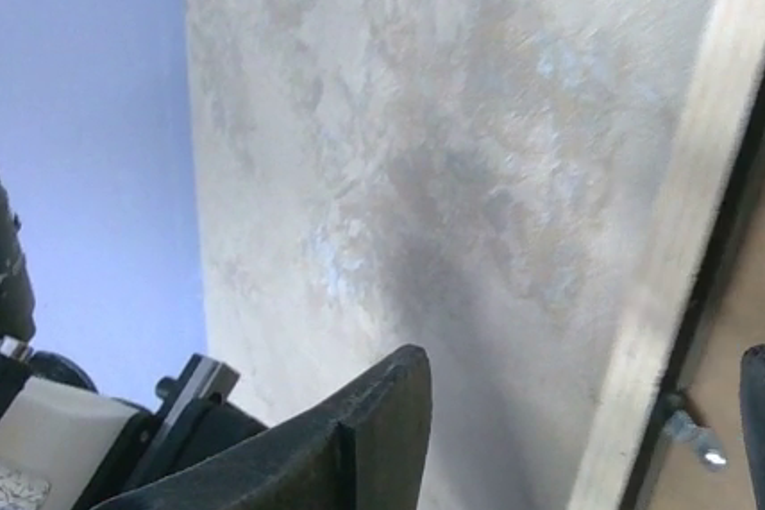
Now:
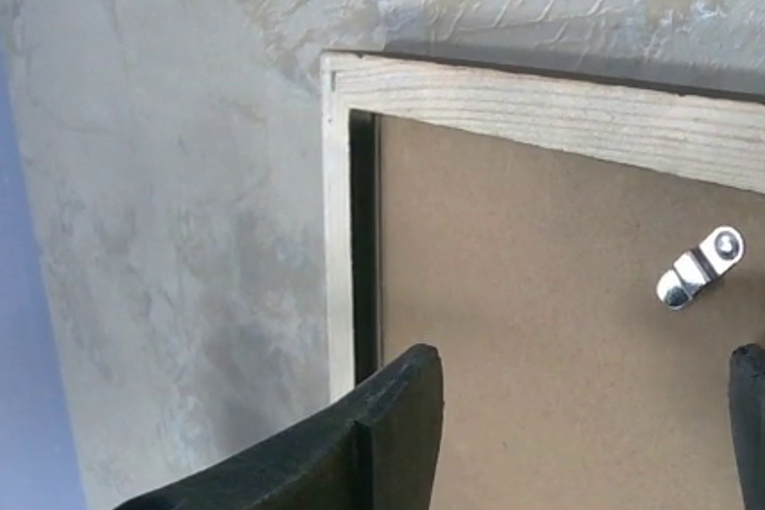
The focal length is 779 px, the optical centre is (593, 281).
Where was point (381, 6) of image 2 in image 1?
out of view
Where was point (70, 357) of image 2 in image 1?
[206, 136]
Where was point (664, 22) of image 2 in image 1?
out of view
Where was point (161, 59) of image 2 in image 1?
out of view
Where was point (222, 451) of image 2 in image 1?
[387, 297]
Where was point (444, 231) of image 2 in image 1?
out of view
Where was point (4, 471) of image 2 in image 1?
[124, 246]
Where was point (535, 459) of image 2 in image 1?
out of view
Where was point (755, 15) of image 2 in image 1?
out of view
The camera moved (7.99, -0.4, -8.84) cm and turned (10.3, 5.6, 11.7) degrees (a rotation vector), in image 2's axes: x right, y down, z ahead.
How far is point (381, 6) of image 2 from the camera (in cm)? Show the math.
Same point in image 1: out of view, so can't triangulate
Depth ≈ 22.7 cm
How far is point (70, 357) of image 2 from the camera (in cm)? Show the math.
Same point in image 1: (206, 136)
Lens distortion: too large to triangulate
Depth ≈ 53.1 cm
